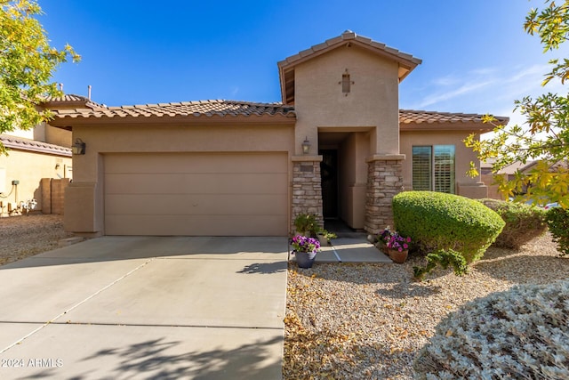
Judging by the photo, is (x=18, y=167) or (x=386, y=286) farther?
(x=18, y=167)

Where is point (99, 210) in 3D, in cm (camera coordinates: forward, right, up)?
(766, -567, -63)

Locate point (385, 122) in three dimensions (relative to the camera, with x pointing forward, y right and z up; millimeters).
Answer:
(7359, 2967, 1987)

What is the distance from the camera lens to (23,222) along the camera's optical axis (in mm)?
10742

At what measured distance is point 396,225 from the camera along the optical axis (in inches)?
239

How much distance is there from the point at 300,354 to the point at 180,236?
20.3 feet

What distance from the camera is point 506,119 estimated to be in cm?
789

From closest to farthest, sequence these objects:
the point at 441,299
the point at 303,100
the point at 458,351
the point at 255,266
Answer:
the point at 458,351 < the point at 441,299 < the point at 255,266 < the point at 303,100

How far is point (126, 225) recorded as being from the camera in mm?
7828

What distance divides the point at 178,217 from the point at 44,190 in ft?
37.3

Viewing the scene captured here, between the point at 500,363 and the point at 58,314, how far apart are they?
4.56 meters

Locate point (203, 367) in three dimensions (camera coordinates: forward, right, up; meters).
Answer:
(2.36, -0.77, -1.68)

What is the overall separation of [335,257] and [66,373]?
452 cm

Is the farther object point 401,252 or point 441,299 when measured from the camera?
point 401,252

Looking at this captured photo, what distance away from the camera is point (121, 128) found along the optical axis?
7.55 metres

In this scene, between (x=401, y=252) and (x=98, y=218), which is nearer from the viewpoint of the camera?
(x=401, y=252)

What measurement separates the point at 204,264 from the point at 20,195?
46.1ft

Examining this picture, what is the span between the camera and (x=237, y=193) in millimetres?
7750

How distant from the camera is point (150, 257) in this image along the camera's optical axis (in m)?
5.66

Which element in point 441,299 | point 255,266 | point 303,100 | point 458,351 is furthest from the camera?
point 303,100

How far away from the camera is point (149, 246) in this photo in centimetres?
656

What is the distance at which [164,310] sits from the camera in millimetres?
3365

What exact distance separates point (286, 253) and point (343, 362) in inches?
139
